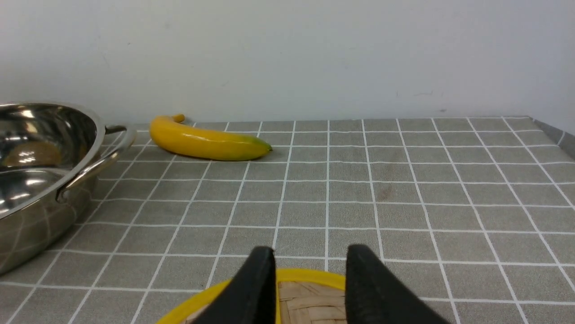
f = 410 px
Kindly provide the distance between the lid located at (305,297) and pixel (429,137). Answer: around 12.2 inches
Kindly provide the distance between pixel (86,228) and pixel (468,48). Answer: around 19.3 inches
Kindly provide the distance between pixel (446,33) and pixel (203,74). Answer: around 12.6 inches
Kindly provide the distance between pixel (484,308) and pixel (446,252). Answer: around 2.3 inches
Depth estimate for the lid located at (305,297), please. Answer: around 11.7 inches
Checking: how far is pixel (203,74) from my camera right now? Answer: around 22.0 inches
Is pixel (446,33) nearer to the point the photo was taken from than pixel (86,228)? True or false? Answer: false
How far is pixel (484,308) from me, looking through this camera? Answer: around 11.8 inches
